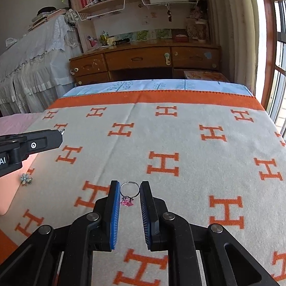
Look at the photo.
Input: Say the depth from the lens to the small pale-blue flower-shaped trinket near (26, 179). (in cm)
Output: Its depth is about 21.7 centimetres.
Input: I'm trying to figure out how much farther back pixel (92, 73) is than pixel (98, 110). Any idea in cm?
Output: 77.8 centimetres, approximately.
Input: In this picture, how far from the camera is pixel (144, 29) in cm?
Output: That's 128.1 centimetres.
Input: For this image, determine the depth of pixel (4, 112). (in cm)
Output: Its depth is about 162.6 centimetres.
